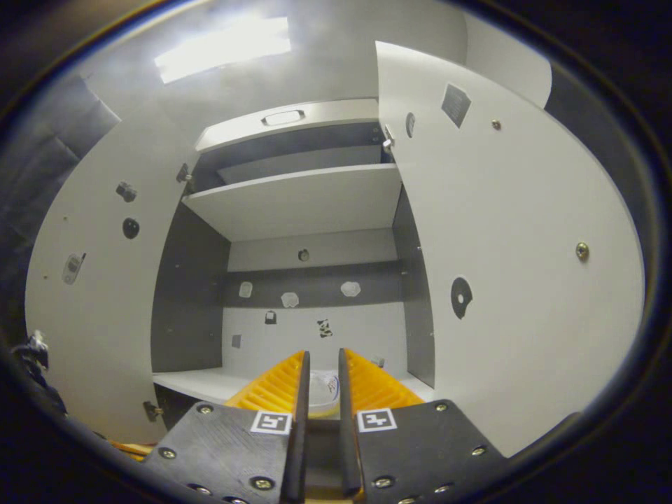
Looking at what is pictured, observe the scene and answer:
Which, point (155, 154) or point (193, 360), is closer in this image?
point (155, 154)

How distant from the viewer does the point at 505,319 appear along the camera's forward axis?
11.1cm

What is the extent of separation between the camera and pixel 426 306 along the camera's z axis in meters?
0.34

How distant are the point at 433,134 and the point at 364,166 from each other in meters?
0.22

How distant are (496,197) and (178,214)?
550mm

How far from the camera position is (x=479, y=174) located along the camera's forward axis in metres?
0.13

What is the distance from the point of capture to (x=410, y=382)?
351 millimetres

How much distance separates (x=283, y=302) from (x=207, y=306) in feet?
0.67

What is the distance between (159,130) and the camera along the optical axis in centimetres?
30.0

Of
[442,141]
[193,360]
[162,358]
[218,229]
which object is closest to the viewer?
[442,141]

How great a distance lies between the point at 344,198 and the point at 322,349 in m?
0.41

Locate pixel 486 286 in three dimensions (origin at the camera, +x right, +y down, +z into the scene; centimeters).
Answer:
(11.2, 2.8, 13.9)

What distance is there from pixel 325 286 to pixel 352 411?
0.51m

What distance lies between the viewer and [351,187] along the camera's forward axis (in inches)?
17.49

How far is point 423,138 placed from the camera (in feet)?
0.72

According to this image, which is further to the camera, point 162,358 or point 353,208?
point 353,208

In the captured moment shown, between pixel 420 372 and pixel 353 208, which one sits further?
pixel 353 208

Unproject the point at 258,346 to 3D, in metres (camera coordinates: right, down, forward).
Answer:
(-0.202, 0.286, 0.523)

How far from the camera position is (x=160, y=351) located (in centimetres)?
29.1

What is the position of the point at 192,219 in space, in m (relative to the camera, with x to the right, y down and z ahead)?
(-0.353, -0.094, 0.469)

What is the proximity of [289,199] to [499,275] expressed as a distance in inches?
17.18

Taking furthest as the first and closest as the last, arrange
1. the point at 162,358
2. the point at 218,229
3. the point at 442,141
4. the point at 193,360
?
1. the point at 218,229
2. the point at 193,360
3. the point at 162,358
4. the point at 442,141

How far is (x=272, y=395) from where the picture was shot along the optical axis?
0.269 ft
